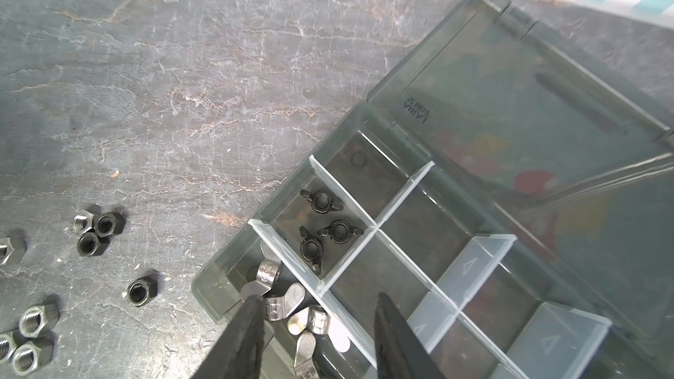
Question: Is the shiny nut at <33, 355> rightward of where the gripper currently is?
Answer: No.

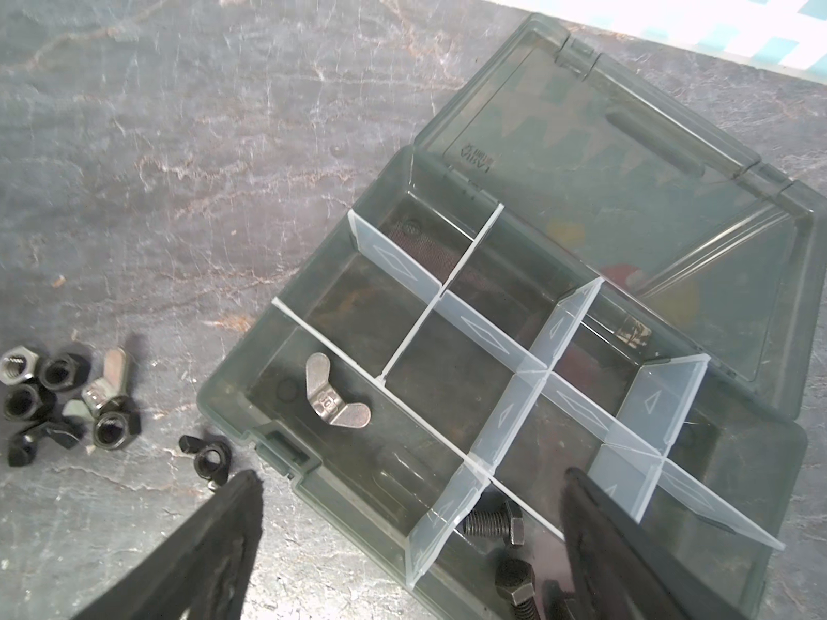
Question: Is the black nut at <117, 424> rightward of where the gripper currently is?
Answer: No.

